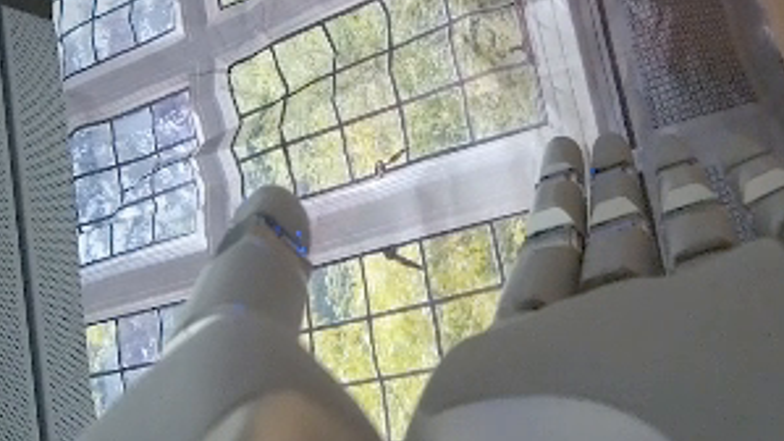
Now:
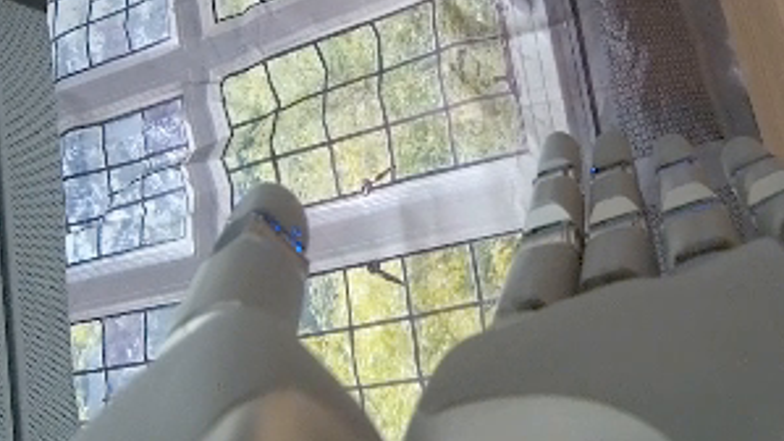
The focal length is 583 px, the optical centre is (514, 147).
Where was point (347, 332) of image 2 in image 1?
[365, 321]
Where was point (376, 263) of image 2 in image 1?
[393, 248]
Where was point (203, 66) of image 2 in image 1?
[209, 55]
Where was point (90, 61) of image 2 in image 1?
[96, 57]
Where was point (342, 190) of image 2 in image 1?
[355, 174]
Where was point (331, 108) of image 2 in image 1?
[341, 90]
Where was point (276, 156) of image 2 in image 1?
[286, 142]
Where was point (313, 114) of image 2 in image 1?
[323, 97]
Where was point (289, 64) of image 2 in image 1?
[297, 47]
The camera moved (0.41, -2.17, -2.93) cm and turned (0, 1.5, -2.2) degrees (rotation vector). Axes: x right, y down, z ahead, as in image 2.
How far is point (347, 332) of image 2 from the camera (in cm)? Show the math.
Match in image 1: (365, 321)
Lens distortion: small, but non-square pixels can throw off triangulation
Depth by eye ≈ 57.6 cm
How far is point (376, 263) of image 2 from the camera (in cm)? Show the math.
Match in image 1: (393, 248)
Lens distortion: small, but non-square pixels can throw off triangulation
Depth by eye ≈ 57.2 cm
